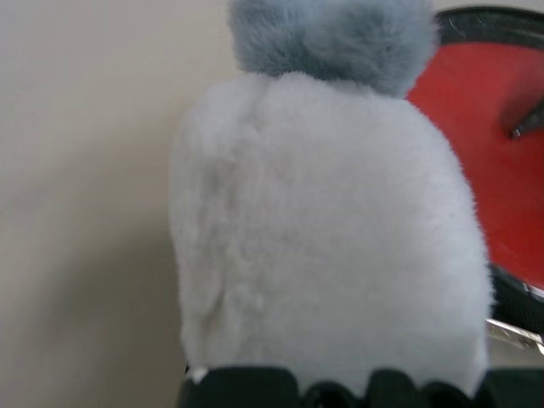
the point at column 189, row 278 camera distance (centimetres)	9
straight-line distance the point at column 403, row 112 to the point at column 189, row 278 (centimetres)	7
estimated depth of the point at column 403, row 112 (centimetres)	8
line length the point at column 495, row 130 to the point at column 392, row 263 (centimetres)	16
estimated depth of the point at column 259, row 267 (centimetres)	8
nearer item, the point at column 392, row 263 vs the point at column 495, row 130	point at column 392, row 263
